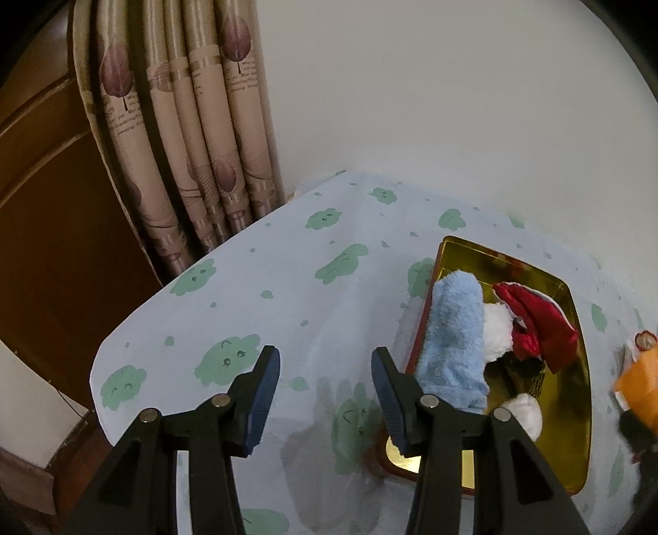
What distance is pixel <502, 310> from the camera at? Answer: 17.4 cm
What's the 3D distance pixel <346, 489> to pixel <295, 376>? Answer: 9.6 cm
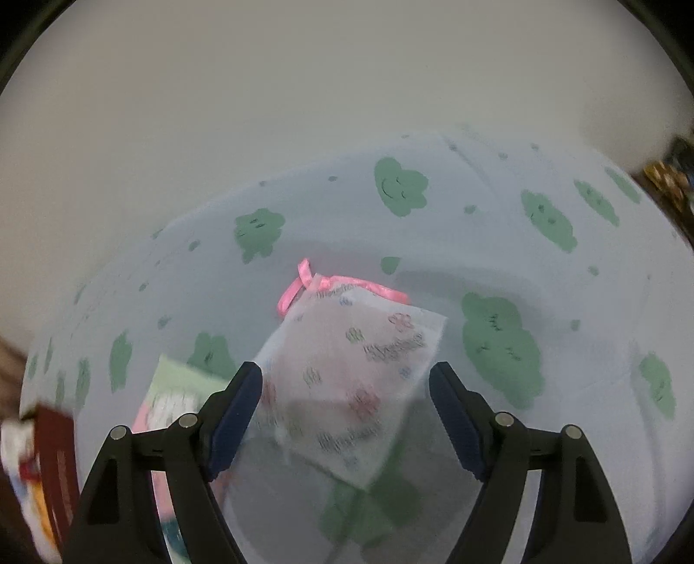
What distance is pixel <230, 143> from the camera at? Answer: 20.7 cm
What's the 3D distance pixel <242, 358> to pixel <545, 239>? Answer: 22.4 cm
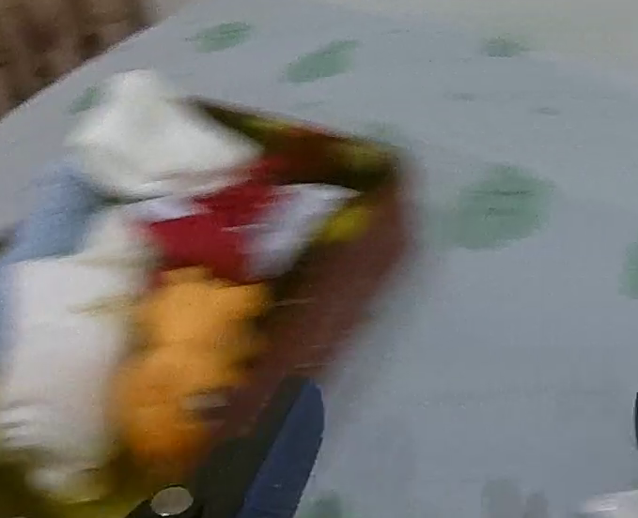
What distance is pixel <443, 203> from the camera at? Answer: 30.6 cm
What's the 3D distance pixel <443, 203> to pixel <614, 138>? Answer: 11.8 cm
